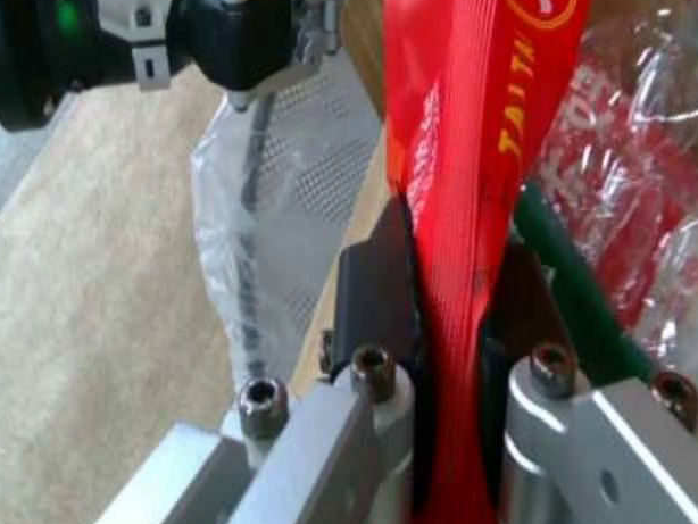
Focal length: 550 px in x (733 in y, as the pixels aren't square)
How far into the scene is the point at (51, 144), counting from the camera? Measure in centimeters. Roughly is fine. About 98 cm
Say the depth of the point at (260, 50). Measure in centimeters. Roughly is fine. About 22 cm
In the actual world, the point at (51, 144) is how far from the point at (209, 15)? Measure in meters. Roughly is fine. About 0.90 m
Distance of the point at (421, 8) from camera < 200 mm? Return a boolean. True
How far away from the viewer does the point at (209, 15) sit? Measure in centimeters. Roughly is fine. About 21 cm
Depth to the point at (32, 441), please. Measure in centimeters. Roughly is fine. About 77 cm
